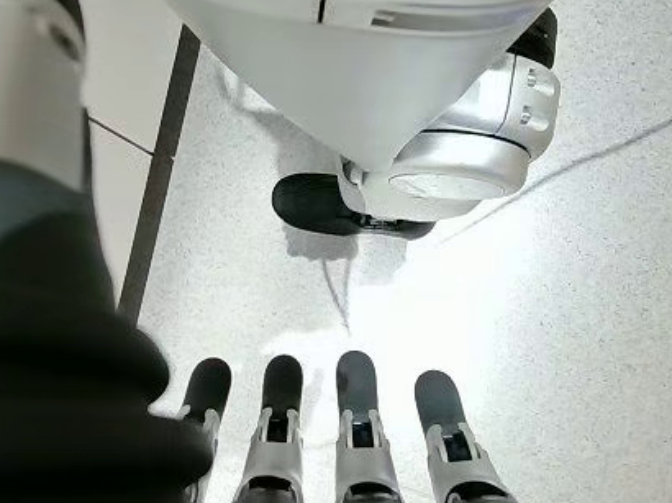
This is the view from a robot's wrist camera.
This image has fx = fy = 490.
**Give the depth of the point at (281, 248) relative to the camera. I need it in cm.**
60.5 centimeters.

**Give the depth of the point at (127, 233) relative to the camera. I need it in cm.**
50.3 centimeters.

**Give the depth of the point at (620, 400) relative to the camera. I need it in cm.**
57.6 centimeters.

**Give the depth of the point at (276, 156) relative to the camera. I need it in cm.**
61.3 centimeters.

